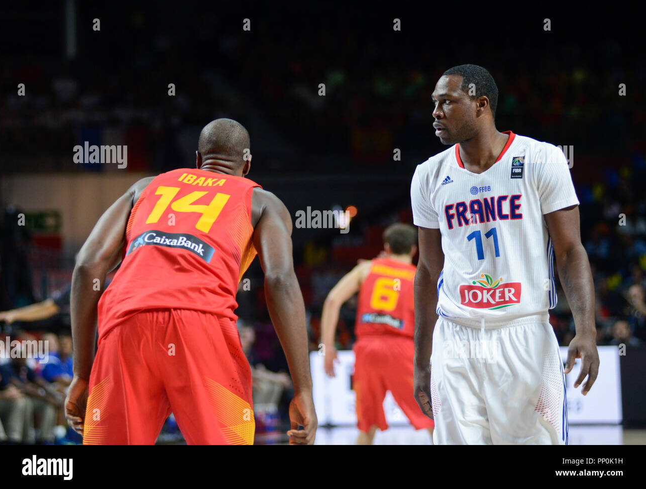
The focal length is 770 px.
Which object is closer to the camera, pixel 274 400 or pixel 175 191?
pixel 175 191

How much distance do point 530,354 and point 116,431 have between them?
61.0 inches

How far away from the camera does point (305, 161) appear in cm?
1552

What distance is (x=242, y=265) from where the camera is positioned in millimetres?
3166

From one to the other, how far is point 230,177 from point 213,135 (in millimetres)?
241

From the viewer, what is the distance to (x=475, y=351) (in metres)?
3.01

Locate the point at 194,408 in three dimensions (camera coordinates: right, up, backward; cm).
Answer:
(-45, -57, -270)

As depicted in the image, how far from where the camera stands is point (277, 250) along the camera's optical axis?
2.92 m

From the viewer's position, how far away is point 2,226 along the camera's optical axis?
11130 mm

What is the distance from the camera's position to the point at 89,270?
2.90 m

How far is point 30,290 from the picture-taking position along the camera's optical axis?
994 centimetres

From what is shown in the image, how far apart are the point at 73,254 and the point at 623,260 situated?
9739 mm

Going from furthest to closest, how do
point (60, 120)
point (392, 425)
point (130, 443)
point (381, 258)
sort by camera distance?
1. point (60, 120)
2. point (392, 425)
3. point (381, 258)
4. point (130, 443)

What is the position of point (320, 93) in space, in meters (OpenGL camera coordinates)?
(-0.04, 2.79, -14.23)

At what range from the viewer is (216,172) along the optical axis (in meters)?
3.17

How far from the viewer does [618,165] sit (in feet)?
49.2

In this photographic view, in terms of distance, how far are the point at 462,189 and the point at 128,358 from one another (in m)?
1.46

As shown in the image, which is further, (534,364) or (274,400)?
(274,400)

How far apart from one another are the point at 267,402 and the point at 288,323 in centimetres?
696

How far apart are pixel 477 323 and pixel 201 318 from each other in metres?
1.08

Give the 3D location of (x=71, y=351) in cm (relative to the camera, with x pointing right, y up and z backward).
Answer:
(-280, -120, -862)

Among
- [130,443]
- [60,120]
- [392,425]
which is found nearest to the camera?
[130,443]
